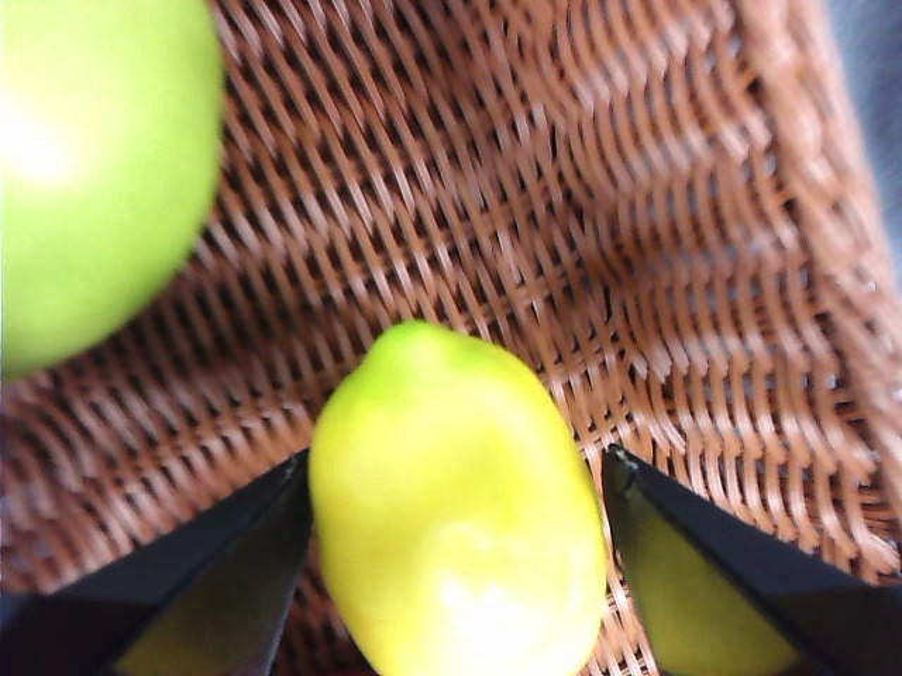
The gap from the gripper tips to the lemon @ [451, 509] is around 2.5 cm.
